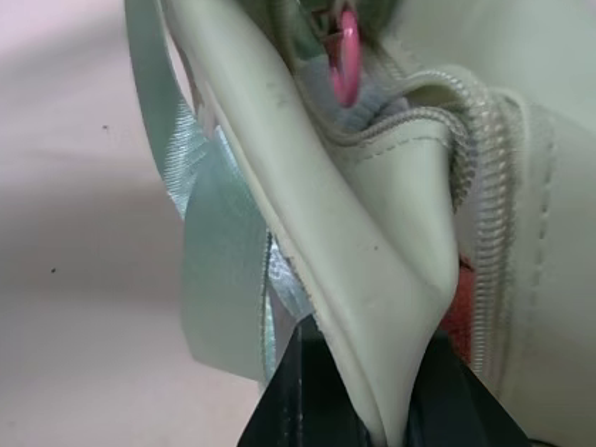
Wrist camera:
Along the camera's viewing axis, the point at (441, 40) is 10.7 centimetres out.
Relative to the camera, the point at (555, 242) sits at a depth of 7.6 centimetres.
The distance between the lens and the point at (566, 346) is 8.0 centimetres.
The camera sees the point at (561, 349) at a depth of 8.0 centimetres.
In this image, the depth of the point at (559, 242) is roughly 7.6 centimetres.
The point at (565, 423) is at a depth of 8.7 centimetres.
